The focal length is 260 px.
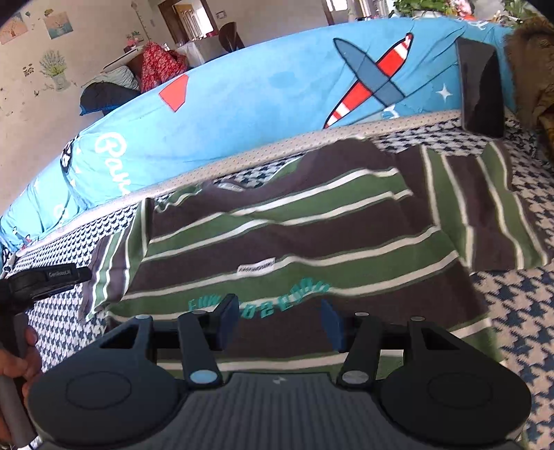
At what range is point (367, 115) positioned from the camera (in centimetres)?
33.4

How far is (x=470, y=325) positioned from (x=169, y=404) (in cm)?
17.1

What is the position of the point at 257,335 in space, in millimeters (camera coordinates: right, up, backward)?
(-16, -73, -187)

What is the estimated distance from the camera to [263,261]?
23.2 centimetres

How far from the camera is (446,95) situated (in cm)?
29.1

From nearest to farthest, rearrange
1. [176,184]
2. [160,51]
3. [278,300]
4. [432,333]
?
[432,333] → [278,300] → [176,184] → [160,51]

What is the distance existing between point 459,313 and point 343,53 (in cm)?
35.5

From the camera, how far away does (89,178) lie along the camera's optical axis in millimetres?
440

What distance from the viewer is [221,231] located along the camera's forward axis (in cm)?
27.6

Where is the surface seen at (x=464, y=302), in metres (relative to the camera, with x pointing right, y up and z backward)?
(0.126, -0.042, -0.138)

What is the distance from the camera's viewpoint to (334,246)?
8.51 inches

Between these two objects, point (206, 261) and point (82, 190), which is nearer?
point (206, 261)

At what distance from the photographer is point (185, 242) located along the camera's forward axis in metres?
0.288

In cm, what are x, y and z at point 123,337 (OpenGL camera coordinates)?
(-5.2, -3.2, -7.0)

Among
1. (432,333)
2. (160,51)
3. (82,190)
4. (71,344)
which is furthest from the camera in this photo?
(160,51)

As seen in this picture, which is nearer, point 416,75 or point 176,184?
point 416,75

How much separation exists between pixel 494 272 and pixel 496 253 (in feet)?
0.049

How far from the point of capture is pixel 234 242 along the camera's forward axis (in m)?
0.260

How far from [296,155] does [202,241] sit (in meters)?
0.182

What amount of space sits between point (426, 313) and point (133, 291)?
29.3 cm

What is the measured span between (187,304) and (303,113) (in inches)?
11.93

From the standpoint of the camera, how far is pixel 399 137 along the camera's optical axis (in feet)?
1.019

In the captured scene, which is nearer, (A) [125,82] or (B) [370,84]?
(B) [370,84]
